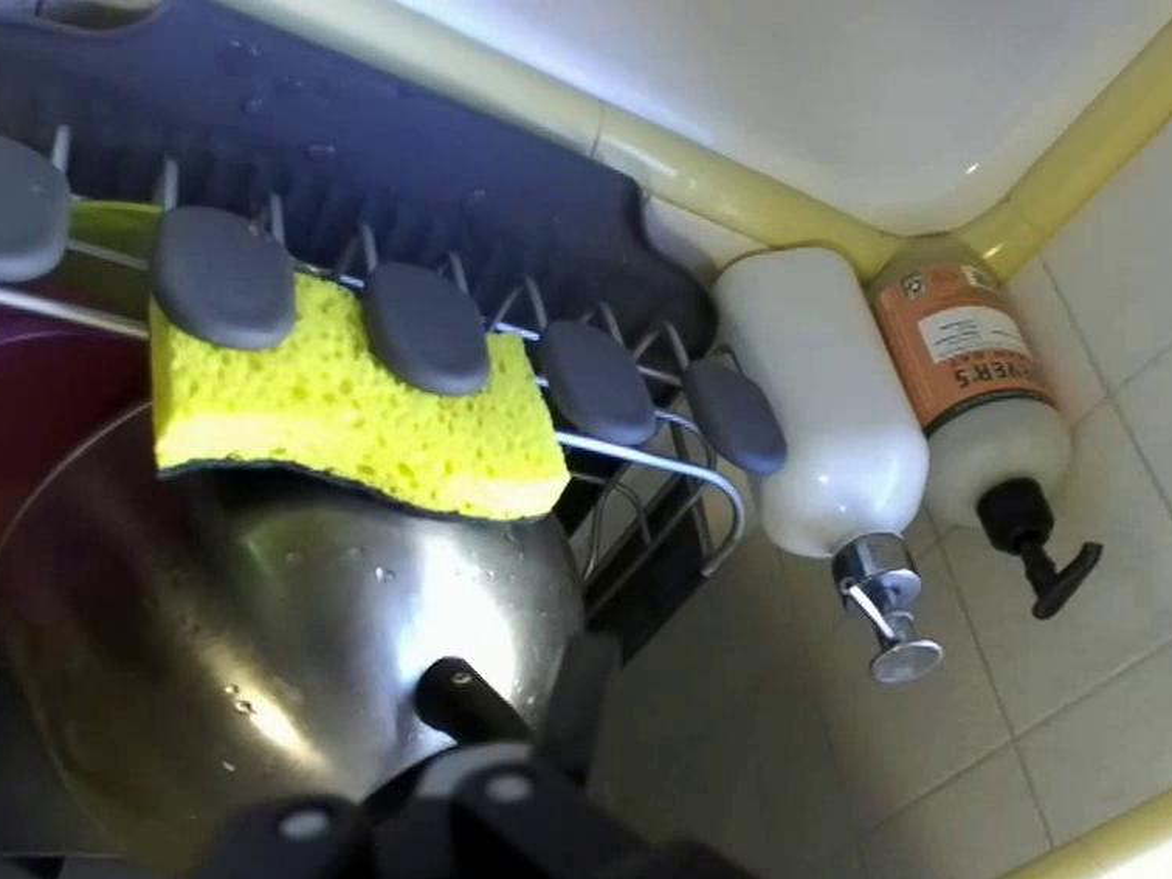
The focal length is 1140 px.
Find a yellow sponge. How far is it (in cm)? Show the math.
Position in the image: (301, 405)
Opposite edges: (152, 359), (550, 422)
Span in the image = sqrt((550 - 152)^2 + (422 - 359)^2) = 403 px
True span: about 11.4 cm
Distance from the camera = focal length * true span / span in the image = 1140 * 11.4 / 403 = 32.2 cm
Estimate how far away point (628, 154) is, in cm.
46.1
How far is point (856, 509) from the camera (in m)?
0.437
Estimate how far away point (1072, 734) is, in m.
0.470
